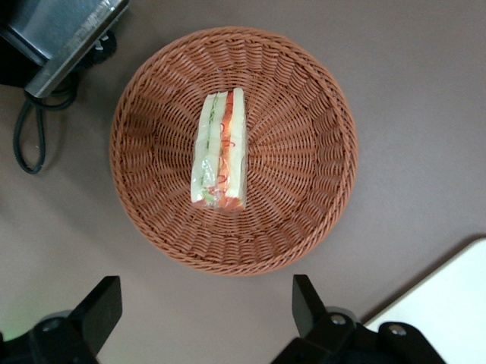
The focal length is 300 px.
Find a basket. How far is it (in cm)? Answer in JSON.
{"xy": [312, 91], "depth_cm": 33.8}
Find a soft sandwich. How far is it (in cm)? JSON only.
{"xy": [220, 149], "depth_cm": 29.7}
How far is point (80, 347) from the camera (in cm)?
8.5
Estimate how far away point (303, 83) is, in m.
0.34
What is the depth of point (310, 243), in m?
0.35
